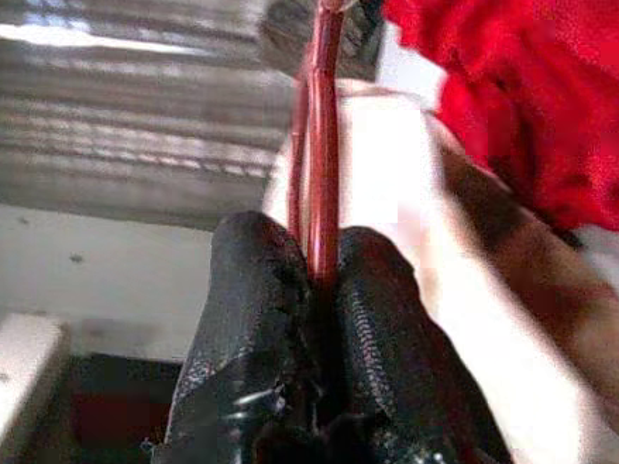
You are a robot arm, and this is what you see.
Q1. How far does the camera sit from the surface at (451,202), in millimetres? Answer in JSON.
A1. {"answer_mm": 249}

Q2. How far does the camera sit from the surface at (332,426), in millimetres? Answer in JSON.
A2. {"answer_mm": 64}

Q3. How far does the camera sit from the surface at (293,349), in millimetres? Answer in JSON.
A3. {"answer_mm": 64}

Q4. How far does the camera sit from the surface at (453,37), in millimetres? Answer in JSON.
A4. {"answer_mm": 278}

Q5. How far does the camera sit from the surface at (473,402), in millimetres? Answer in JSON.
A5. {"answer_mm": 66}

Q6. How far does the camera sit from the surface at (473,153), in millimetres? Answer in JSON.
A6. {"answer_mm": 295}

